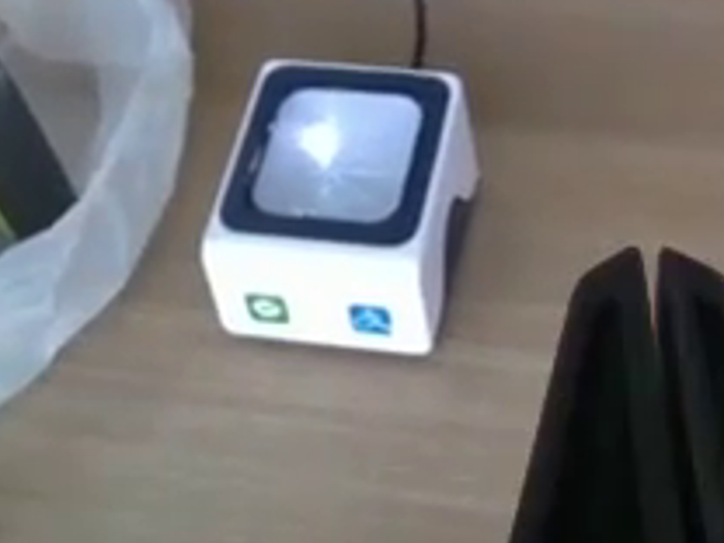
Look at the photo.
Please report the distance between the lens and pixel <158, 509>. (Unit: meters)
0.476 m, roughly.

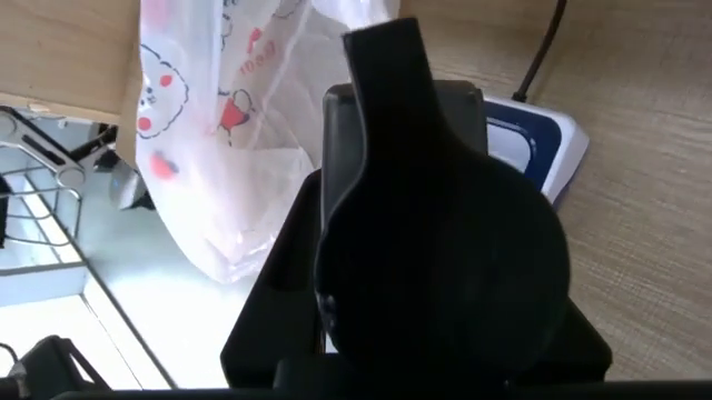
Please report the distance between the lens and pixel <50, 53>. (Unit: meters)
0.526 m, roughly.

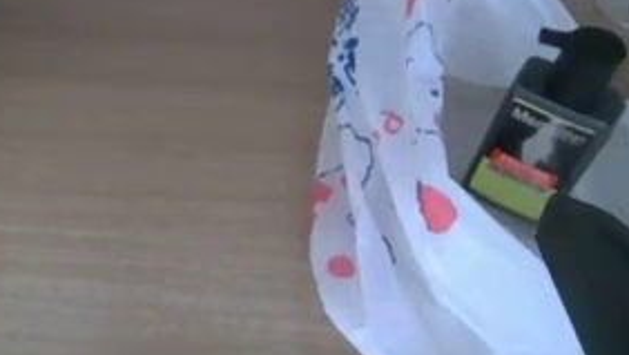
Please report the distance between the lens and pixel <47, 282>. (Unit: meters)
0.431 m, roughly.

